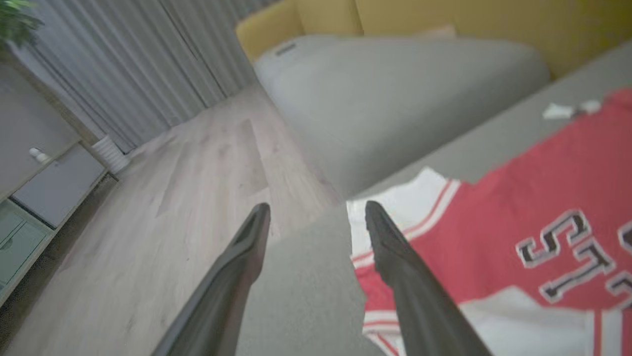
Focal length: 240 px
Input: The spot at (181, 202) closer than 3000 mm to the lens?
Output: Yes
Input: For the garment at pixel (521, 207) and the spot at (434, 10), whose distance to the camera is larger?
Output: I think the spot at (434, 10).
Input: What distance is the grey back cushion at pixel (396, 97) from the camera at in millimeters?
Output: The depth is 583 mm.
